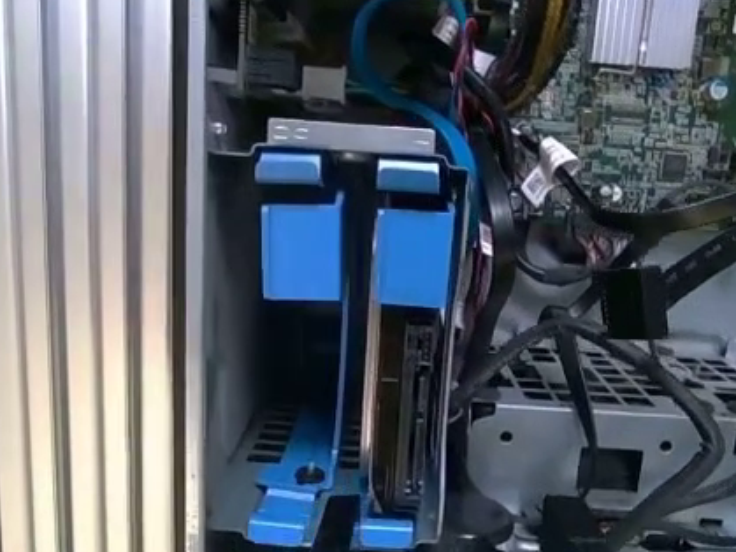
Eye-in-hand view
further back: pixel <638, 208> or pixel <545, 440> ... pixel <638, 208>
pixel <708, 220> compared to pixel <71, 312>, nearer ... pixel <708, 220>
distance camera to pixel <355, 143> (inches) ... 7.2
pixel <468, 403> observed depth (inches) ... 10.0
